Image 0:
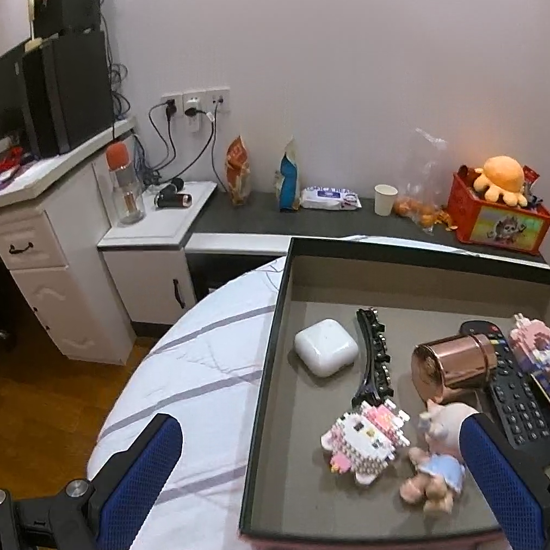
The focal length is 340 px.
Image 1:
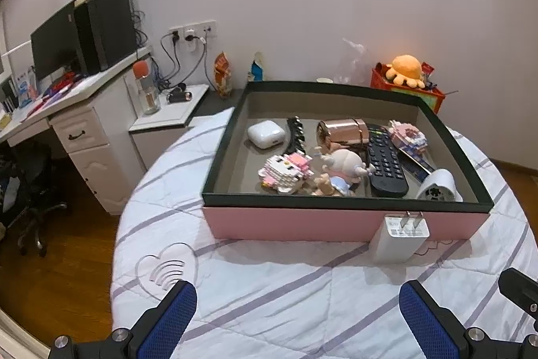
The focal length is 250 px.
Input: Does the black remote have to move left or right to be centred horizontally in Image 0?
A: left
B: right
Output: A
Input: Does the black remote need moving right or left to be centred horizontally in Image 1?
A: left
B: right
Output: A
